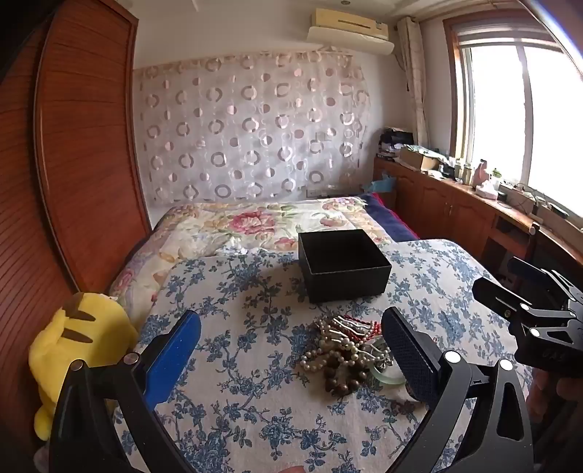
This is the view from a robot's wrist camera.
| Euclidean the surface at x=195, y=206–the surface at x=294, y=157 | 112.8 cm |
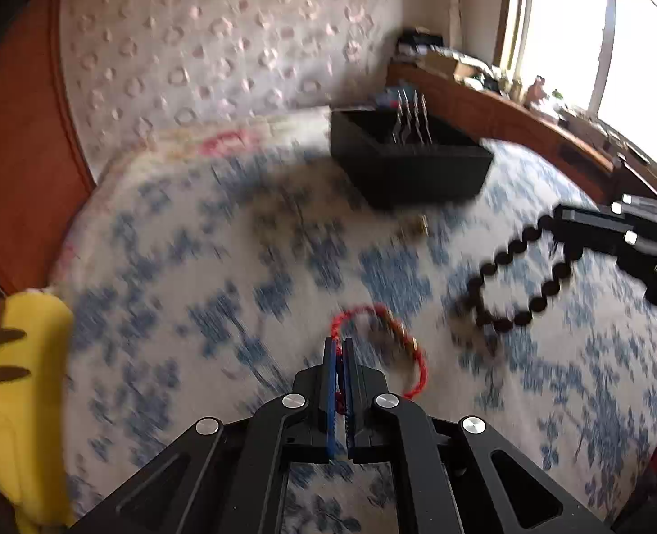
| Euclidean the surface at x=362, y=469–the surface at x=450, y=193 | 23.5 cm |
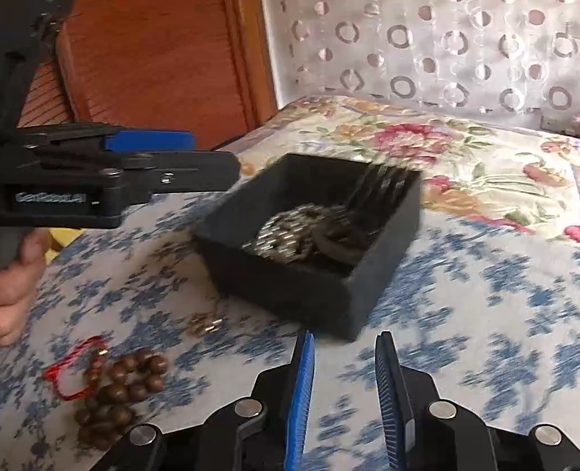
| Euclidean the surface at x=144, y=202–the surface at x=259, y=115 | 141.6 cm |
